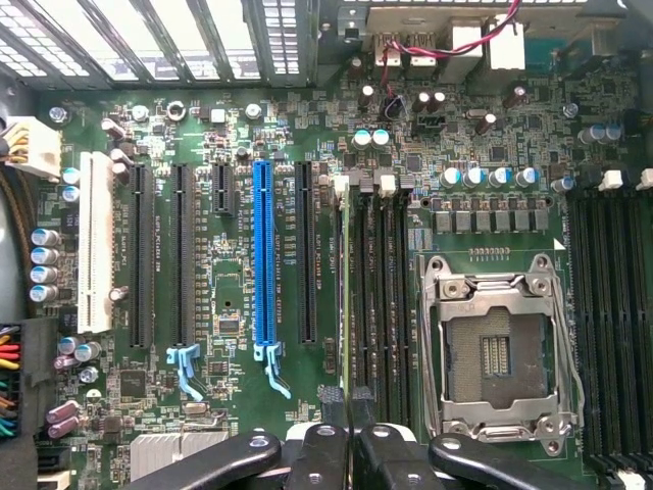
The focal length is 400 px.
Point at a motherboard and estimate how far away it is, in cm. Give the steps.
Location: (263, 250)
Opposite edges: (37, 280), (573, 271)
Apparent size = sqrt((573 - 37)^2 + (280 - 271)^2) = 536 px
Actual size: about 27.2 cm
Depth = focal length * actual size / apparent size = 400 * 27.2 / 536 = 20.3 cm
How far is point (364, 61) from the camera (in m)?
0.210
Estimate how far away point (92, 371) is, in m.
0.197
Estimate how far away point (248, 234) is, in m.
0.207
